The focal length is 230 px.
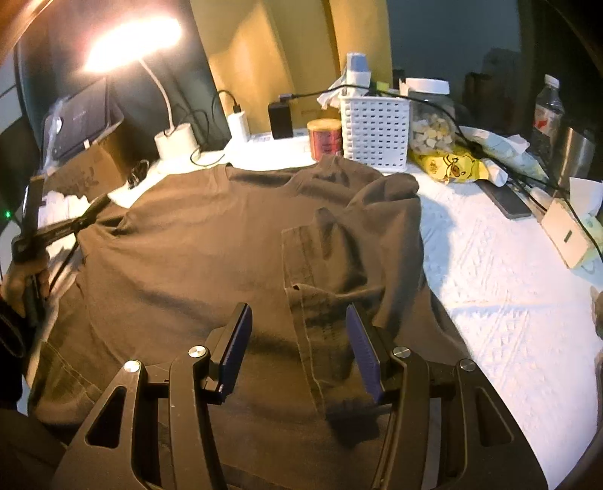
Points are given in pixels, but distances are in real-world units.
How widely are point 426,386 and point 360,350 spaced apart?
0.123 feet

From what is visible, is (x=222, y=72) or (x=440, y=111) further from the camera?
(x=222, y=72)

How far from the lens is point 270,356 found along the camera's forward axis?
155mm

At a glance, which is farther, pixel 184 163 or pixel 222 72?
pixel 184 163

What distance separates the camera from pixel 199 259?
232mm

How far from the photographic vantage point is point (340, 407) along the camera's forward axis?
10.9 centimetres

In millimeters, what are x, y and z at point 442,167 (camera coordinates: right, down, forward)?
(195, -107, 259)

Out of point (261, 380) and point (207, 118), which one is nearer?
point (261, 380)

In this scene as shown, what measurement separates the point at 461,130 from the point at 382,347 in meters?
0.333

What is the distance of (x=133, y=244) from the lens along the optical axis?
0.835ft

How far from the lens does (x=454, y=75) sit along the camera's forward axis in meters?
0.397

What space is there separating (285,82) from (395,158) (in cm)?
23.1

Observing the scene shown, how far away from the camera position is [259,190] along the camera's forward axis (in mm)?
304

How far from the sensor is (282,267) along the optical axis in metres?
0.213

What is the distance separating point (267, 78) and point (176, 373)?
0.430 metres

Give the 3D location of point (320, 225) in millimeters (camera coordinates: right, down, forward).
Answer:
(23, -22, 232)

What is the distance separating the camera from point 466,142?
24.4cm

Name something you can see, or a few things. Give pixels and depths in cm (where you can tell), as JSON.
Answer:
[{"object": "white basket", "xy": [375, 128], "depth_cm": 27.0}, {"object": "water bottle", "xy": [548, 109]}, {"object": "white cloth", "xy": [501, 302]}, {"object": "jar", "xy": [430, 117], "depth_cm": 24.2}, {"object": "yellow bag", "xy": [449, 168], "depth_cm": 24.8}, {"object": "red tin", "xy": [324, 138], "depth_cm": 32.7}]
